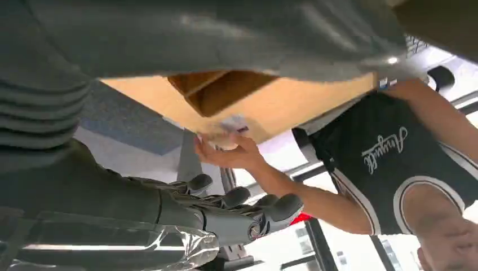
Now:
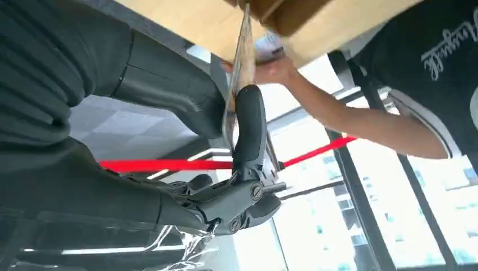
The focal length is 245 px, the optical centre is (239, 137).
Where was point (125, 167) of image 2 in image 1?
hidden
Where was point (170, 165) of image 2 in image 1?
hidden
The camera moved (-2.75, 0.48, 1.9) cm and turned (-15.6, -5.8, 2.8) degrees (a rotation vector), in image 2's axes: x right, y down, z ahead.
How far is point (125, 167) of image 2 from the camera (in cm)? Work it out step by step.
Match in image 1: hidden, so can't triangulate
Depth ≈ 81.4 cm
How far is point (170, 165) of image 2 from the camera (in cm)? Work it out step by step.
Match in image 1: hidden, so can't triangulate
Depth ≈ 97.6 cm
